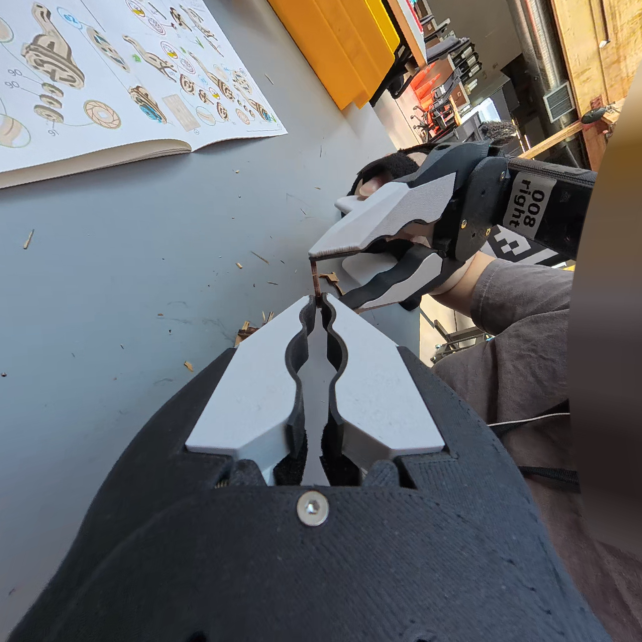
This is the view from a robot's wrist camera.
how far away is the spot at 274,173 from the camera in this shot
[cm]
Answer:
26.2 centimetres
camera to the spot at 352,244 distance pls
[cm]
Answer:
14.4 centimetres
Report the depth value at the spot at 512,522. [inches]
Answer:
2.0 inches
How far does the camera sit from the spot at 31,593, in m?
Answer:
0.089 metres
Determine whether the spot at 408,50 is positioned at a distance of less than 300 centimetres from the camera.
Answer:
yes
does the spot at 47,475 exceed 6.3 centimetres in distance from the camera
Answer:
yes
